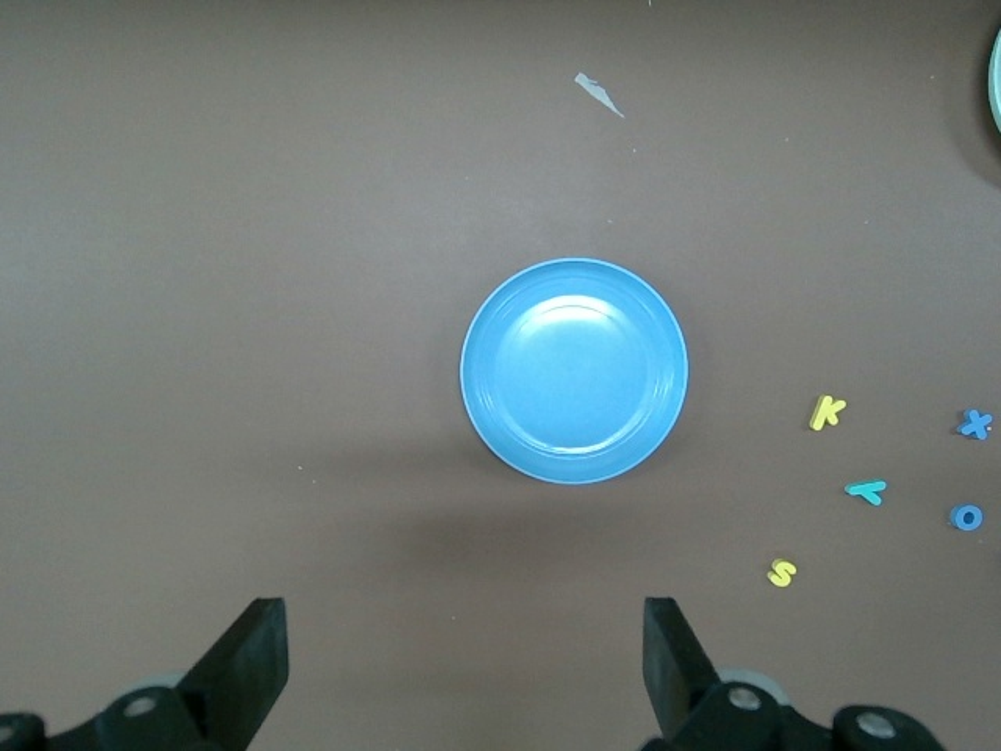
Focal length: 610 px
Query: From this photo, how wide is the blue plate located at 574,360? (Unit: millimeters)
Result: 198 millimetres.
Query: Distance of the blue plate located at 574,360 from the lens? (Unit: millimeters)
Result: 546 millimetres.
